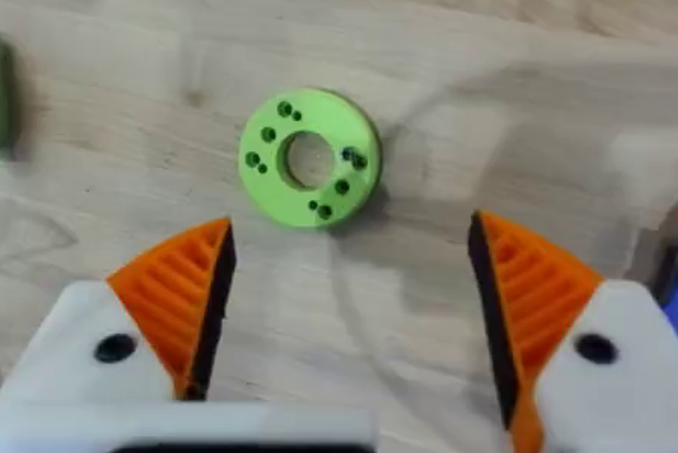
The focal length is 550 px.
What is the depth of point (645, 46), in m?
0.318
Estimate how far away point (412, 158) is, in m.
0.352
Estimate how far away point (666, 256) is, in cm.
31.4
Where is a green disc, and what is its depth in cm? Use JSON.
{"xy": [309, 111], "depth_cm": 34.1}
